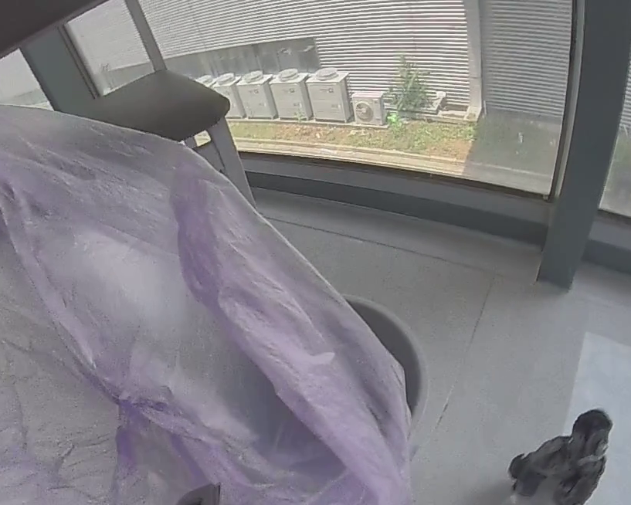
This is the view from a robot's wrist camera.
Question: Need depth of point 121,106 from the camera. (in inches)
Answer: 22.0

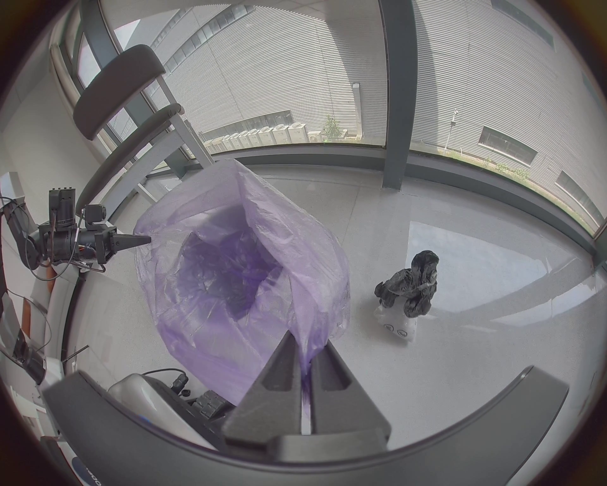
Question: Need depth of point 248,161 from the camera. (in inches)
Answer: 31.6

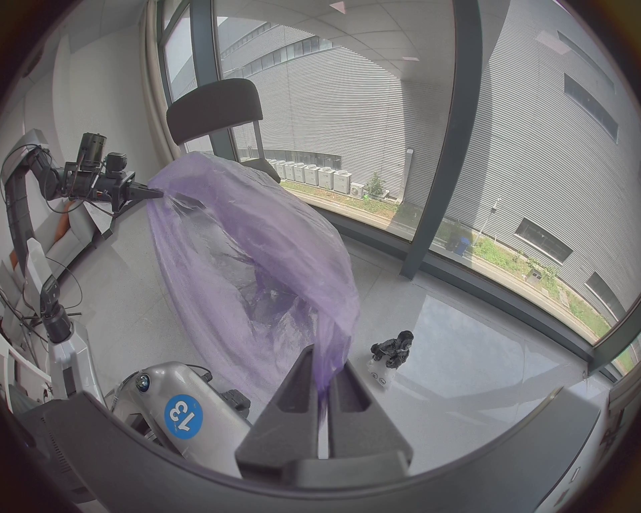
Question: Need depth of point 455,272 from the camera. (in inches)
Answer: 25.5

